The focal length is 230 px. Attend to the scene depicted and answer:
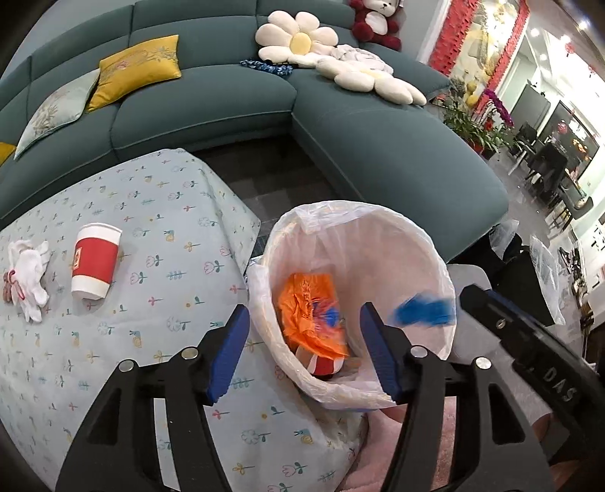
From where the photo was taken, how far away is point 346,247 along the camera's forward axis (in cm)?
35.6

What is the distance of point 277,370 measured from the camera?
0.202 metres

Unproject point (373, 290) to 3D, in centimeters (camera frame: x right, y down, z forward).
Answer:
(12.5, 8.0, 39.7)

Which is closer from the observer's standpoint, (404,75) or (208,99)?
(208,99)

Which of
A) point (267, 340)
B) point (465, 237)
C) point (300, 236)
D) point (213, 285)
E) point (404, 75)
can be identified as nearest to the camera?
point (267, 340)

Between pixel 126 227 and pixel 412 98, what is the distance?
98.8 cm

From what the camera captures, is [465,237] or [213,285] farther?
[465,237]

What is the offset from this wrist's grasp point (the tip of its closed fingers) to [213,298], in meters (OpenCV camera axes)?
(-0.095, 0.021, 0.101)

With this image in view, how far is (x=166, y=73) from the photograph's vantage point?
0.596m

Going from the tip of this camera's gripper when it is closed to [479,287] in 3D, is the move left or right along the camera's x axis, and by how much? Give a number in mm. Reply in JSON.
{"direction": "right", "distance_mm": 113}

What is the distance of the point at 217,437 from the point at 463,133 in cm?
189.9

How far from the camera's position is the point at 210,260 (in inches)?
10.03

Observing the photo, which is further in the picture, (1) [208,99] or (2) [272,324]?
(1) [208,99]

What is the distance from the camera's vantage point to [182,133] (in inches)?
25.44

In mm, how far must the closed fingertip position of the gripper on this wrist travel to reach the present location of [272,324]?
81

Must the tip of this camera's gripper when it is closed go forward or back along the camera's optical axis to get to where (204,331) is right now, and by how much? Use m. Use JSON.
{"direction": "forward", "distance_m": 0.079}

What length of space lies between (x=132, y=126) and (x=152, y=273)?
0.644 m

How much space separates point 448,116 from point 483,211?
1.210m

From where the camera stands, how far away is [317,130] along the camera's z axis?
2.266 ft

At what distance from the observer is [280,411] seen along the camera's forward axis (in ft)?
0.587

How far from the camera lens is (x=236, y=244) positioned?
0.464m

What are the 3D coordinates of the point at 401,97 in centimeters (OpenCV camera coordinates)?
(36.9, -56.3, 69.7)

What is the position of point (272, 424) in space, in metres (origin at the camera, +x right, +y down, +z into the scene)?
(-0.029, 0.167, 0.170)

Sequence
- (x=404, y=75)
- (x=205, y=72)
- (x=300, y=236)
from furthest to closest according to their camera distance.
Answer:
1. (x=404, y=75)
2. (x=205, y=72)
3. (x=300, y=236)

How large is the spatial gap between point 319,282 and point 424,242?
181mm

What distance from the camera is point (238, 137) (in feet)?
2.731

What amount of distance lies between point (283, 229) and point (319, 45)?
53.41 inches
